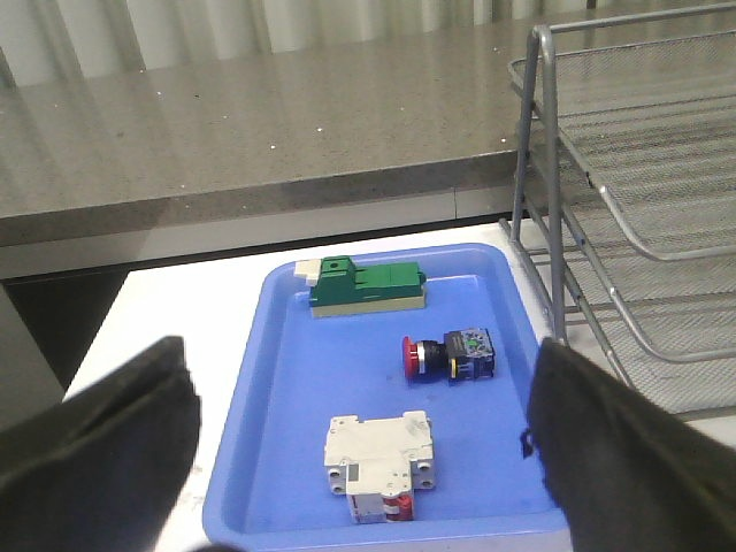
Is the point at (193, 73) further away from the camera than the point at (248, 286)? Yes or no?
yes
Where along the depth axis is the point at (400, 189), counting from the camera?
67.6 cm
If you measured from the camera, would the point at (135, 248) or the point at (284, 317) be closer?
the point at (284, 317)
